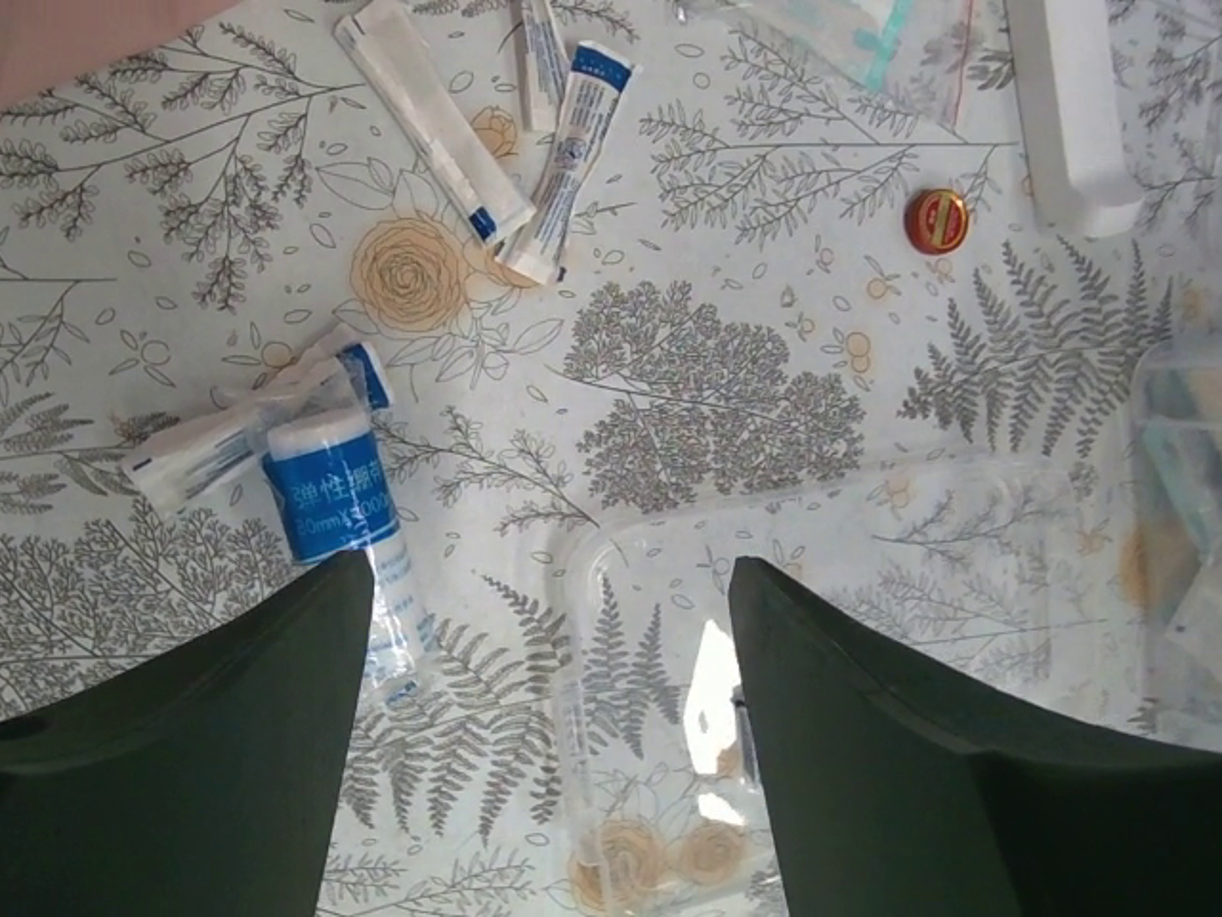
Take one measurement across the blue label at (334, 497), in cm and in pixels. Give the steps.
Real size ≈ 3.1 cm
Opposite edges: (284, 512), (386, 483)
Size in the image = √((386 − 284)² + (512 − 483)²) = 106 px
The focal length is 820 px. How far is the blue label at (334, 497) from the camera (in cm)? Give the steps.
Distance from the camera = focal length × real size ÷ size in the image = 820 × 3.1 ÷ 106 = 24.0 cm
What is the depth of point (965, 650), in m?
0.360
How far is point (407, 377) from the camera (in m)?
0.282
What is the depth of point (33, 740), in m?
0.069
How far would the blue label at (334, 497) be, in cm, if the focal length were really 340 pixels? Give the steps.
Distance from the camera = focal length × real size ÷ size in the image = 340 × 3.1 ÷ 106 = 9.9 cm
